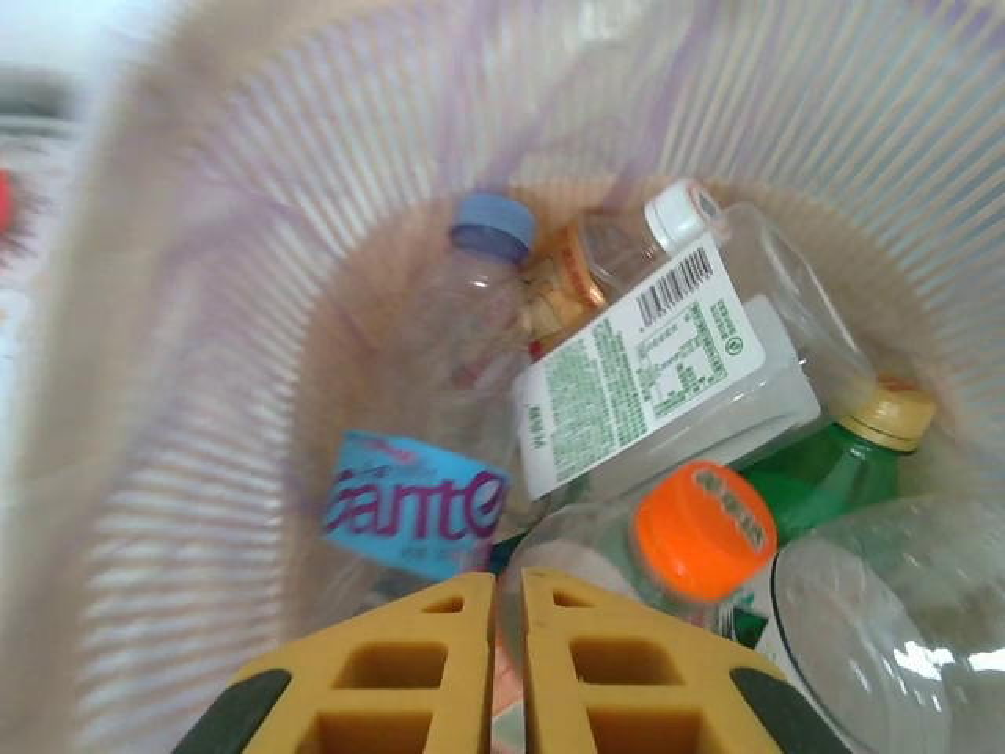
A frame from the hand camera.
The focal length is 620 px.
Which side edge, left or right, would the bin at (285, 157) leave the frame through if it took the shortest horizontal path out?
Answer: Left.
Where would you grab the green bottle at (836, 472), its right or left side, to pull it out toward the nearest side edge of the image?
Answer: Right.
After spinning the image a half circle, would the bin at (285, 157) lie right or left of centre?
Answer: Right.
